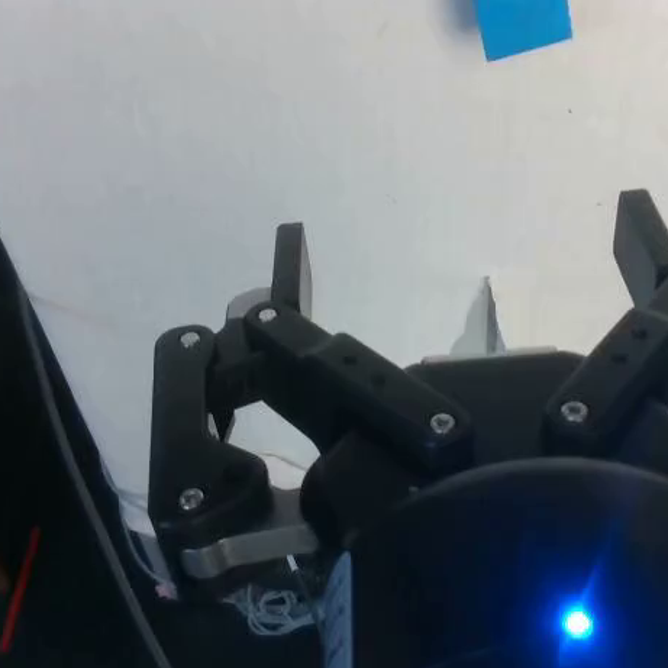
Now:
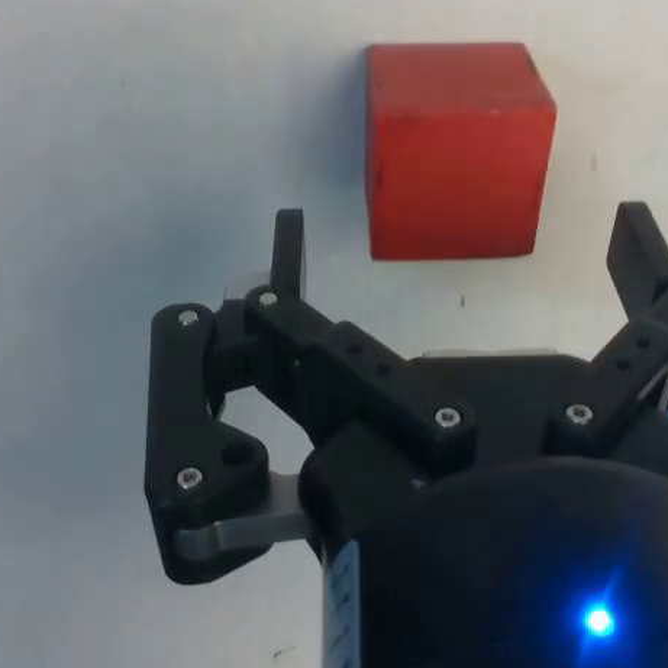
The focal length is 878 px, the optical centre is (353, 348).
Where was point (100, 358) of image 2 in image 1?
out of view
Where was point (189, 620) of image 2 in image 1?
[226, 202]
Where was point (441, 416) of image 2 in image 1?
moved
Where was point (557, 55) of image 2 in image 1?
out of view
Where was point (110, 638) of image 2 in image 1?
[176, 222]
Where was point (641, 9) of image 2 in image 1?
out of view
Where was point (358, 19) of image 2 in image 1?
out of view
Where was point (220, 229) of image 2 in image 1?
out of view
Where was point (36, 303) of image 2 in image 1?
out of view
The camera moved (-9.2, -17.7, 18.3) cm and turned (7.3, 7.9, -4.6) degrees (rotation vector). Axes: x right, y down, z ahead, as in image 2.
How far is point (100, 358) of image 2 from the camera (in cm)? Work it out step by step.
Same point in image 1: out of view, so can't triangulate
Depth by eye ≈ 34.9 cm
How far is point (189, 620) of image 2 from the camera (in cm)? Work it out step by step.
Same point in image 1: (226, 202)
Lens distortion: small
Corrected for the turn = (226, 202) rotated by (-7.3, -7.9, 4.6) degrees = (110, 298)
Parallax in y = 298 - 620 = -322 px
Pixels from centre = 298 - 348 = -50 px
Depth = (focal length × move down - pixels from centre × move ahead) / parallax = (878 × (-17.7) - (-50) × 18.3) / (-322) = (-15540.6 - (-915)) / (-322) = -14625.6 / (-322) = 45.4 cm
